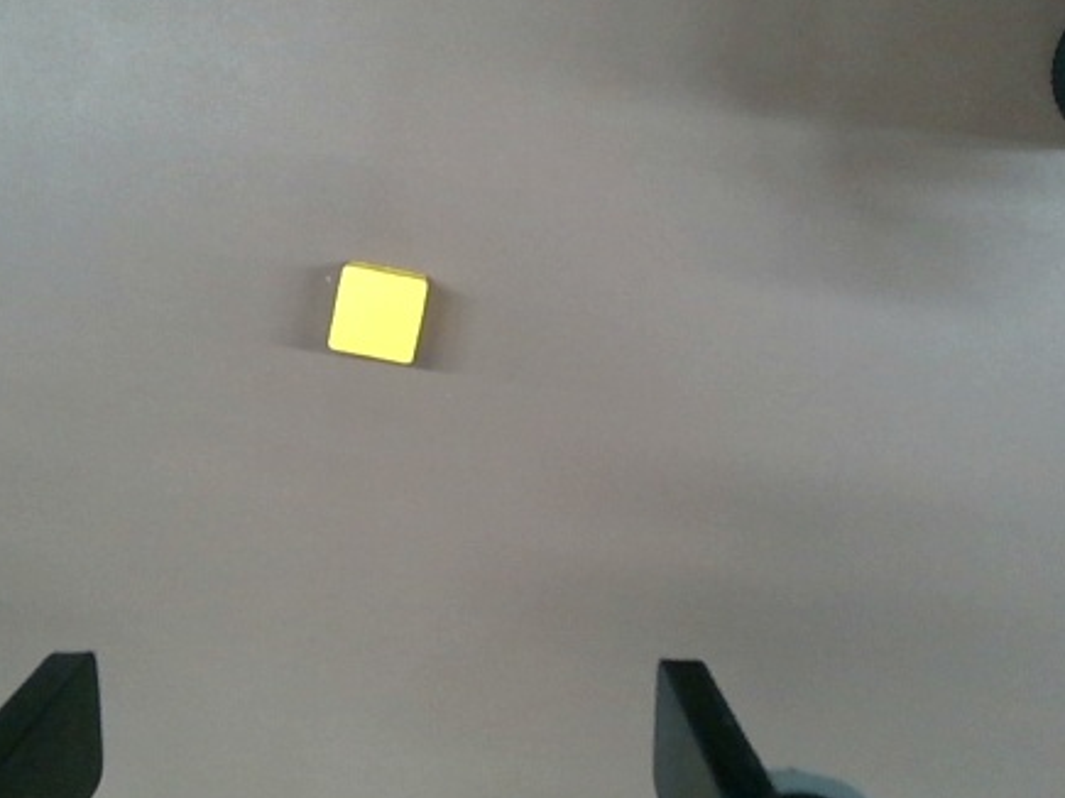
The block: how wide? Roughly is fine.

0.05 meters

